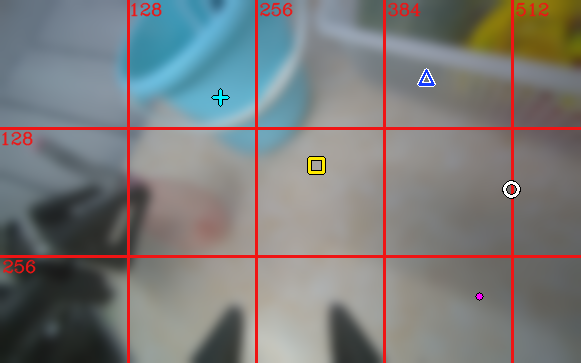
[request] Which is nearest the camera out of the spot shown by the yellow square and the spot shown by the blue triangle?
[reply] the spot shown by the blue triangle
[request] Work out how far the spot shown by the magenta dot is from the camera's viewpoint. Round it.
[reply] approximately 0.18 m
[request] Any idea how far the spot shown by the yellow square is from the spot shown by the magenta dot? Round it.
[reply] approximately 0.20 m
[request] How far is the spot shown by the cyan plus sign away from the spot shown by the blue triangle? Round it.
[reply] approximately 0.20 m
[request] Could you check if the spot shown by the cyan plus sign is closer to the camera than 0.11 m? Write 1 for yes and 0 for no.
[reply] 0
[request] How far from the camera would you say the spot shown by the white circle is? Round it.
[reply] approximately 0.19 m
